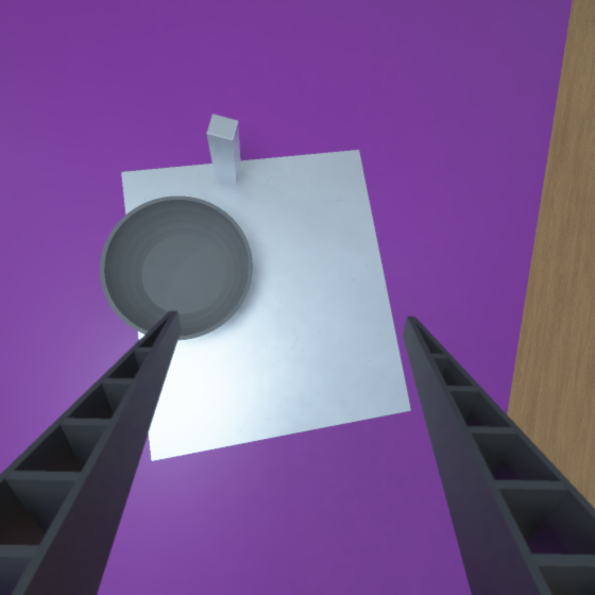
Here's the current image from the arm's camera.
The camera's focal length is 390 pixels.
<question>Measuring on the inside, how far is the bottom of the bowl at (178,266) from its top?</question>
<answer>31 millimeters</answer>
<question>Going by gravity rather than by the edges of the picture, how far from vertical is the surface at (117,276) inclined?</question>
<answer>35 degrees</answer>
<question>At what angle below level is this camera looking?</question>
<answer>79 degrees</answer>
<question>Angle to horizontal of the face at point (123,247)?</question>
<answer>54 degrees</answer>
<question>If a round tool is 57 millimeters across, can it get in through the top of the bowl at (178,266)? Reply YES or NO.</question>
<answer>YES</answer>
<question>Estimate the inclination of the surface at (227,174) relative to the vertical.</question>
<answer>0 degrees</answer>
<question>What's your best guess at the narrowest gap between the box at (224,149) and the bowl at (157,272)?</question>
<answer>36 millimeters</answer>
